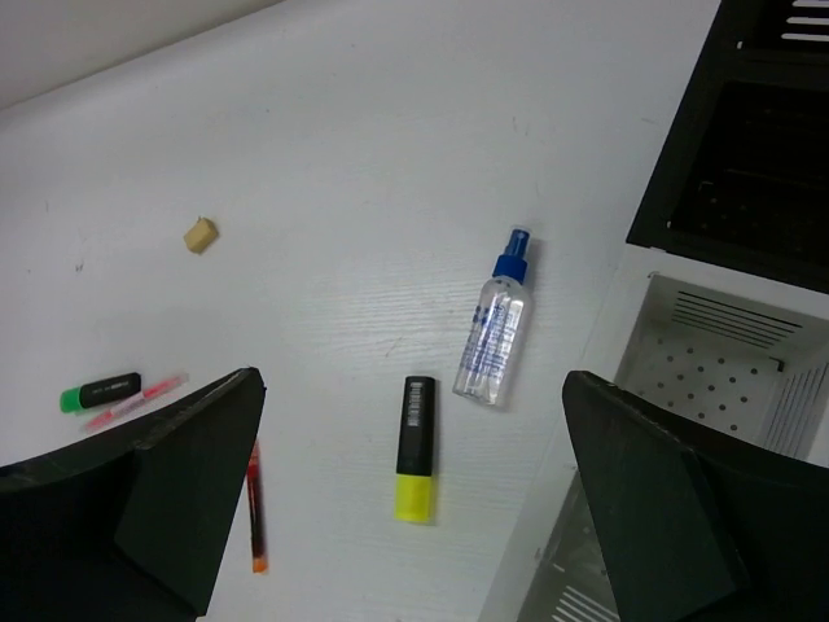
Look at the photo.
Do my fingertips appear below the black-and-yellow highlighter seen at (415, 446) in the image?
No.

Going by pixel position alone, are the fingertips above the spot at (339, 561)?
Yes.

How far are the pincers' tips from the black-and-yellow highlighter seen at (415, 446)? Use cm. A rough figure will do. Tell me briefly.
24 centimetres.

